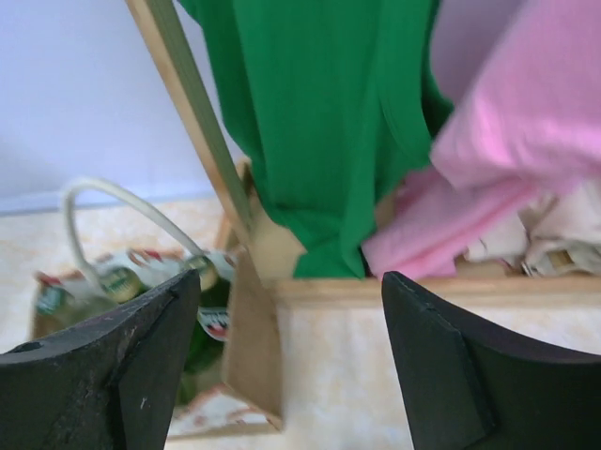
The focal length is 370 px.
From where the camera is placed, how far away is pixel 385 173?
28.2 cm

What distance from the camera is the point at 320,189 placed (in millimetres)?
430

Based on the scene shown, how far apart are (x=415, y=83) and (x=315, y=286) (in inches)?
10.65

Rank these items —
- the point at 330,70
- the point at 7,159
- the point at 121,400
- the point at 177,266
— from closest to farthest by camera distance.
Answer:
the point at 121,400 < the point at 330,70 < the point at 177,266 < the point at 7,159

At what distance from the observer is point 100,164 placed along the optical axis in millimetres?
599

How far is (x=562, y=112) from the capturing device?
145mm

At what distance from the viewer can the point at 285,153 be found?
0.395m

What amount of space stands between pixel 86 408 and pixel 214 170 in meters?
0.359

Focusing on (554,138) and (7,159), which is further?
(7,159)

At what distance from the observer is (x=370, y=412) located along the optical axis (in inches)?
15.15

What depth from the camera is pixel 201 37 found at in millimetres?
431

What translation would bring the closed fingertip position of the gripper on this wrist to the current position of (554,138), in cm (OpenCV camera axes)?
(10.9, -5.7, 0.2)

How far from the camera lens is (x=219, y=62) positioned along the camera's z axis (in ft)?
1.199

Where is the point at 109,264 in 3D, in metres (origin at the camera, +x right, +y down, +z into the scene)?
(-0.194, 0.038, 0.372)

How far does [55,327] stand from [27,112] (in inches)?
14.19

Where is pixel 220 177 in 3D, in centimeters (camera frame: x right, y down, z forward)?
(-9.1, -5.7, 42.0)

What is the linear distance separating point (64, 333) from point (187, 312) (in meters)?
0.050

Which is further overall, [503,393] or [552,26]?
[552,26]

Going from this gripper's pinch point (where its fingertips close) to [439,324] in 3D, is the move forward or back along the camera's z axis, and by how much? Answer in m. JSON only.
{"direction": "back", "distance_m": 0.059}

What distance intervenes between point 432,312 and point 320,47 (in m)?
0.198

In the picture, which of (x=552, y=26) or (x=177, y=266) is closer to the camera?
(x=552, y=26)

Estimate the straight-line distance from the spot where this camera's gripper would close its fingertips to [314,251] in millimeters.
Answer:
328

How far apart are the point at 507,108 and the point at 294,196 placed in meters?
0.324

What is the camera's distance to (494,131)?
0.558 feet

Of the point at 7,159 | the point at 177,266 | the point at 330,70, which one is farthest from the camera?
the point at 7,159

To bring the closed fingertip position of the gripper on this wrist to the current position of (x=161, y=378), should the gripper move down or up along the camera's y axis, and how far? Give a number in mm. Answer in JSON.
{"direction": "down", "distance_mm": 24}

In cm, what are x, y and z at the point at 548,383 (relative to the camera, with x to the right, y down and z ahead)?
(3.5, 2.2, 5.1)
